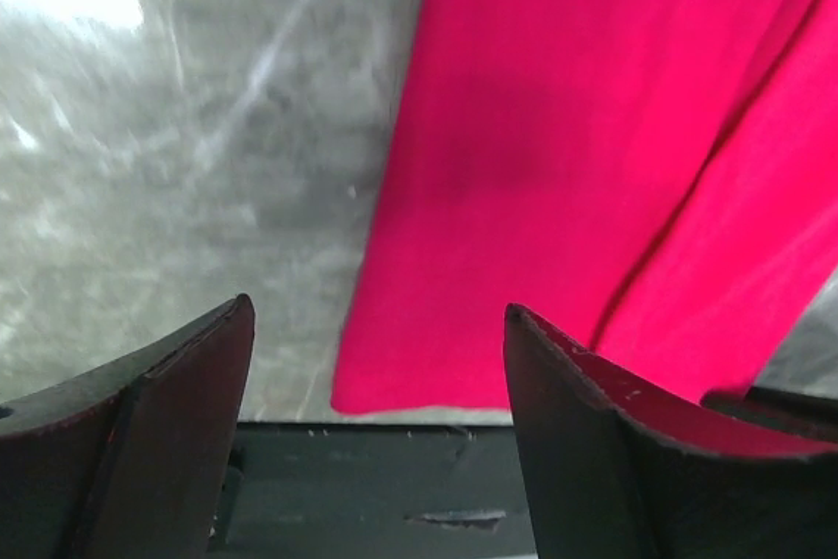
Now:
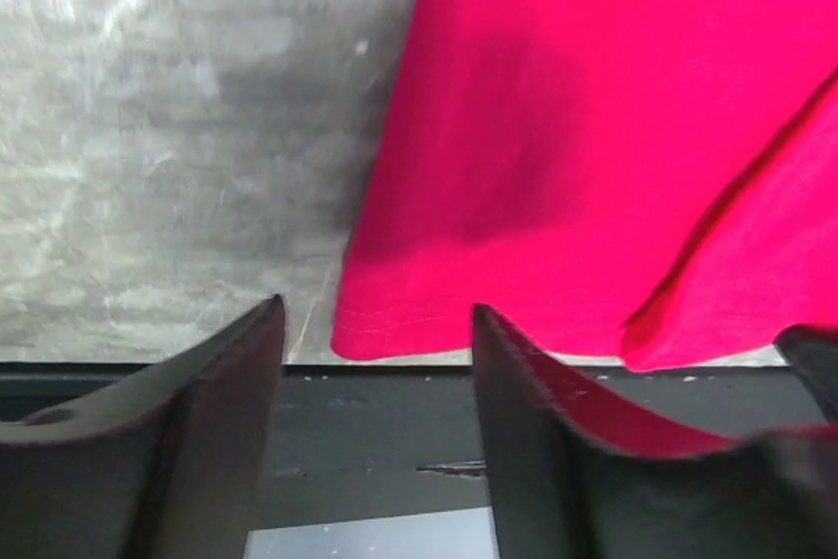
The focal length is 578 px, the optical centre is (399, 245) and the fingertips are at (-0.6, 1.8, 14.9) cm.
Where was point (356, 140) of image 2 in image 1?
[348, 252]
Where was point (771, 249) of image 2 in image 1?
[672, 324]
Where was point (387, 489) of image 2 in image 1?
[379, 539]
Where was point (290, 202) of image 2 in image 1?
[301, 294]
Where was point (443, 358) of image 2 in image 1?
[422, 417]
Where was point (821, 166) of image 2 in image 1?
[708, 243]
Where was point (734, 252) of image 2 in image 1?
[640, 326]
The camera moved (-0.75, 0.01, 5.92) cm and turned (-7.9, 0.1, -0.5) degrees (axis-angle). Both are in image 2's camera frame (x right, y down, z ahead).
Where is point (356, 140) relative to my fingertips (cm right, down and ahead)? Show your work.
Match in image 1: (348, 252)
Lens distortion: small
Without the rotation = (348, 252) rotated by (7.9, -0.1, 0.5) degrees = (347, 171)
Parallax in y = 171 - 140 = 31 px
Pixels from centre = 171 - 245 = -74 px
Depth = (focal length * move down - pixels from centre * move ahead) / parallax = (578 * 0.01 - (-74) * 5.92) / 31 = (5.78 - (-438.08)) / 31 = 443.86 / 31 = 14.3 cm
Right of the camera = (x - centre x) * depth / focal length = (356 - 399) * 14.3 / 578 = -1.1 cm
Down from the camera = (y - centre y) * depth / focal length = (140 - 245) * 14.3 / 578 = -2.6 cm
From the fingertips = (right, down, depth) - fingertips = (-1.1, -2.6, 14.3) - (-0.6, 1.8, 14.9) = (-0.5, -4.4, -0.6) cm
Between the fingers? no
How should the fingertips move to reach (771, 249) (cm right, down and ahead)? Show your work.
Match in image 1: (672, 324)
Lens distortion: small
Without the rotation = (672, 324) rotated by (7.9, -0.1, 0.5) degrees = (668, 246)
Parallax in x = 668 - 771 = -103 px
Pixels from centre = 668 - 399 = 269 px
Depth = (focal length * move right - pixels from centre * move ahead) / parallax = (578 * (-0.75) - 269 * 5.92) / (-103) = (-433.5 - 1592.48) / (-103) = -2025.98 / (-103) = 19.7 cm
Right of the camera: about 12.9 cm
Down from the camera: about 0.1 cm
From the fingertips = (right, down, depth) - fingertips = (12.9, 0.1, 19.7) - (-0.6, 1.8, 14.9) = (13.5, -1.7, 4.8) cm
Between the fingers? no
